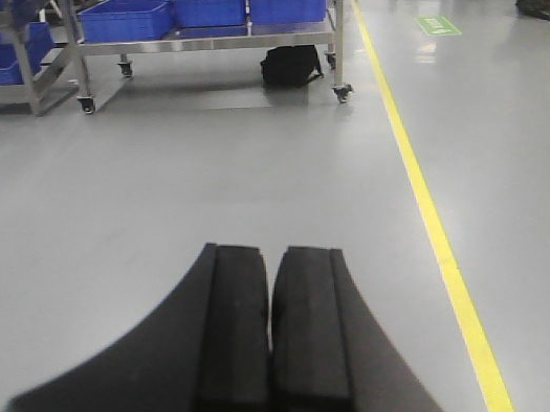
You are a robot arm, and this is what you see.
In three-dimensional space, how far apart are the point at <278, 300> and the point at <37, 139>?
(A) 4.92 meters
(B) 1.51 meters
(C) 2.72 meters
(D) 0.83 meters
C
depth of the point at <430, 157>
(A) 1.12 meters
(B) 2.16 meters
B
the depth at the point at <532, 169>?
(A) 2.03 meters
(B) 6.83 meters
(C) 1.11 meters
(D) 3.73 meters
A
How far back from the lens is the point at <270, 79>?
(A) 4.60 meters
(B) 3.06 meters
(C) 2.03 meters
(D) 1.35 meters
B
